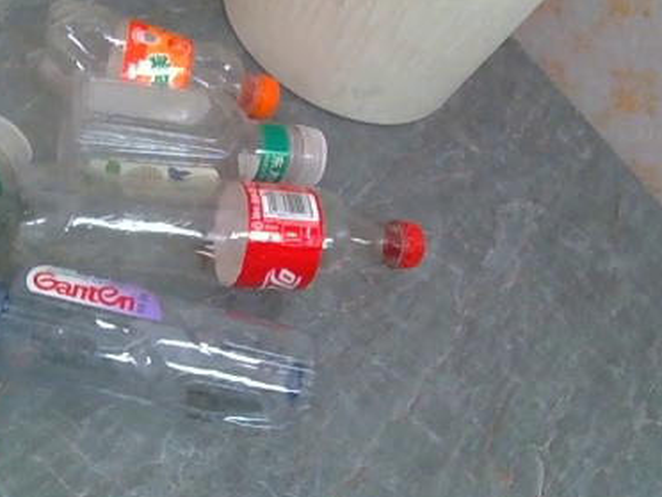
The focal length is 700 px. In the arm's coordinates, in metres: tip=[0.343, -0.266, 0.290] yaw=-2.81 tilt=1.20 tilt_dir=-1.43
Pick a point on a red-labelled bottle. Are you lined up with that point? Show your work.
Red-labelled bottle: pixel (271, 241)
Where the gripper would land if lowered vertically: below the picture
Gap right in the picture ≈ 0.068 m
Gap up in the picture ≈ 0.181 m
Picture right, in the arm's axes = (cos(yaw), sin(yaw)) = (cos(-2.81), sin(-2.81)) = (-0.946, -0.326)
Picture up, in the arm's axes = (-sin(yaw), cos(yaw)) = (0.326, -0.946)
Move = gap right × picture right + gap up × picture up = 0.068 × (-0.946, -0.326) + 0.181 × (0.326, -0.946) = (-0.005, -0.193) m
Goal = tip + move = (0.343, -0.266) + (-0.005, -0.193) = (0.338, -0.459) m
Length of the move = √((-0.005)² + (-0.193)²) = 0.193 m
Lined up (within 0.02 m)? 0.193 ≥ 0.02, so no
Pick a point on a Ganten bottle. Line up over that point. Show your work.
Ganten bottle: pixel (130, 341)
Where the gripper would land if lowered vertically: below the picture
Gap right in the picture ≈ 0.004 m
Gap up in the picture ≈ 0.114 m
Picture right, in the arm's axes = (cos(yaw), sin(yaw)) = (cos(-2.81), sin(-2.81)) = (-0.946, -0.326)
Picture up, in the arm's axes = (-sin(yaw), cos(yaw)) = (0.326, -0.946)
Move = gap right × picture right + gap up × picture up = 0.004 × (-0.946, -0.326) + 0.114 × (0.326, -0.946) = (0.033, -0.109) m
Goal = tip + move = (0.343, -0.266) + (0.033, -0.109) = (0.376, -0.375) m
Length of the move = √(0.033² + (-0.109)²) = 0.114 m
Lined up to begin with (within 0.02 m)? 0.114 ≥ 0.02, so no
